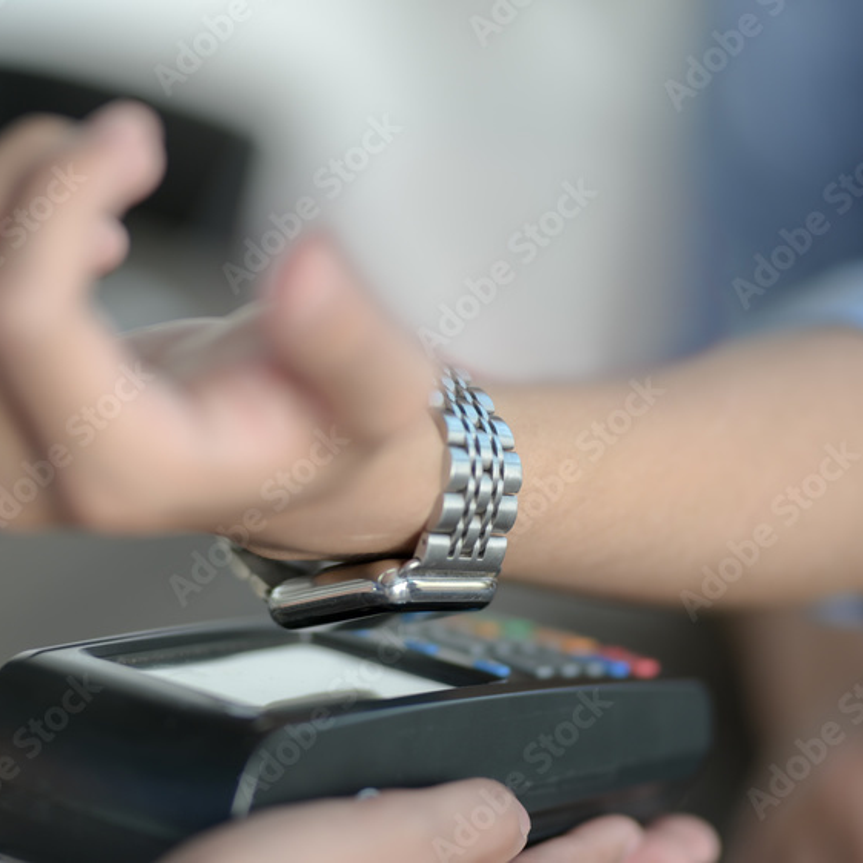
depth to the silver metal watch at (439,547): 382 mm
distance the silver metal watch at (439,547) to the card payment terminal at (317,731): 60 mm
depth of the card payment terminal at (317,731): 338 mm
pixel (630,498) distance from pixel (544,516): 37 mm
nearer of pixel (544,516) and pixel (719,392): Pixel (544,516)
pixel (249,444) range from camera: 324 mm
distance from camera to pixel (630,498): 450 mm
